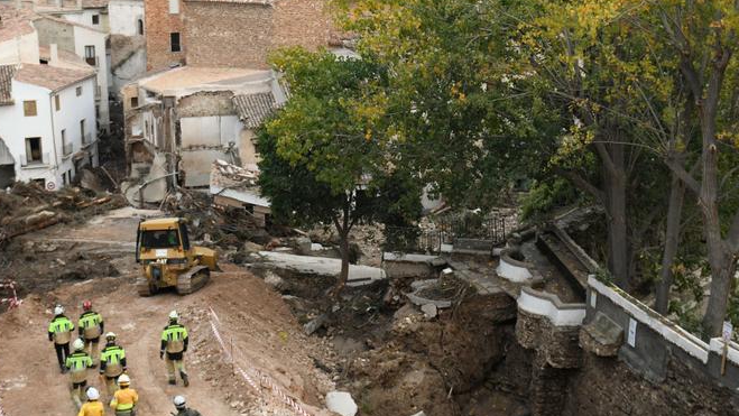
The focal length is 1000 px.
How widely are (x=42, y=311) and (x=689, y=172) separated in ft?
49.0

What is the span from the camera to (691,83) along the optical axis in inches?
721

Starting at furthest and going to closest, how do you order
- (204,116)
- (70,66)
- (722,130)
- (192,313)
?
(70,66) → (204,116) → (192,313) → (722,130)

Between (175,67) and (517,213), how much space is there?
28.4 metres

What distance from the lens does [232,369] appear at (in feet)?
61.7

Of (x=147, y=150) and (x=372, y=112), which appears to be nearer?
(x=372, y=112)

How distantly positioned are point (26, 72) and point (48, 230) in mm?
13078

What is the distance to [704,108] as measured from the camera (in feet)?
58.6

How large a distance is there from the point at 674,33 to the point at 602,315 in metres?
6.43

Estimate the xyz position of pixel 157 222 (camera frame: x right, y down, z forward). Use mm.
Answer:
(-5274, 366, 24919)

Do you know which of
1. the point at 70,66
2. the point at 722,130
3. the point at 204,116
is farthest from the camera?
the point at 70,66

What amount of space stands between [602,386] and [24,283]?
15332mm

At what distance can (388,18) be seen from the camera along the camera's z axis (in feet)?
78.1

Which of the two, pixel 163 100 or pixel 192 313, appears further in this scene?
pixel 163 100

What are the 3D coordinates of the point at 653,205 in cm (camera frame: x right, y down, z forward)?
(723, -6, 2524)

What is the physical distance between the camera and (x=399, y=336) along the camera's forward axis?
80.9 ft

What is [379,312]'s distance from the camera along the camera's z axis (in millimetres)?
27156

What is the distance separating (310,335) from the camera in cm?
2575

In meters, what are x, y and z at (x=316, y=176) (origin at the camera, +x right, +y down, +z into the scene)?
(-1.37, -0.82, 26.10)

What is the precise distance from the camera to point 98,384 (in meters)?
18.4

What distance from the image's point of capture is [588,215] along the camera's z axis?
98.9 feet

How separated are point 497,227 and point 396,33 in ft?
30.8

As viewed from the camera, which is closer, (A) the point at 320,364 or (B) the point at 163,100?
(A) the point at 320,364
